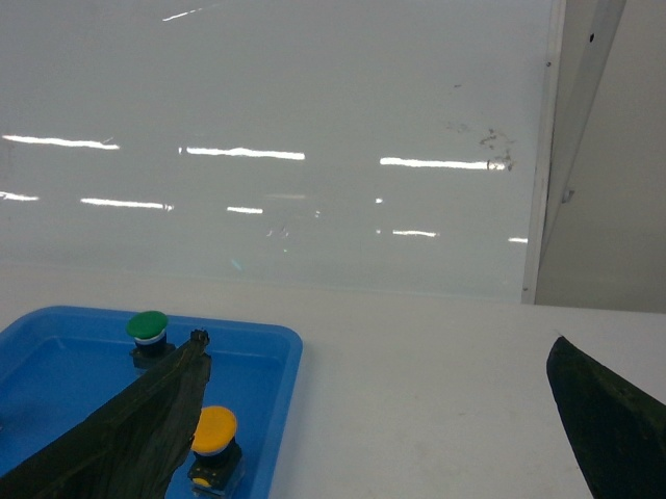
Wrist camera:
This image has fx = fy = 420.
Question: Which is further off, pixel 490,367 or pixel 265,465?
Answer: The farther one is pixel 490,367.

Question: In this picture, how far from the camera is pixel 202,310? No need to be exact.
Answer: The depth is 0.55 m.

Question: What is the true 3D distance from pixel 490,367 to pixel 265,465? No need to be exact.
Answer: Somewhere around 0.28 m.

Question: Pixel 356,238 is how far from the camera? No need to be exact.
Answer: About 0.61 m.

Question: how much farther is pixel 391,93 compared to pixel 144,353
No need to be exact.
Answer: It's 0.17 m farther away.

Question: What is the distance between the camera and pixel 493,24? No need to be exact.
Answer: Roughly 0.57 m from the viewpoint.

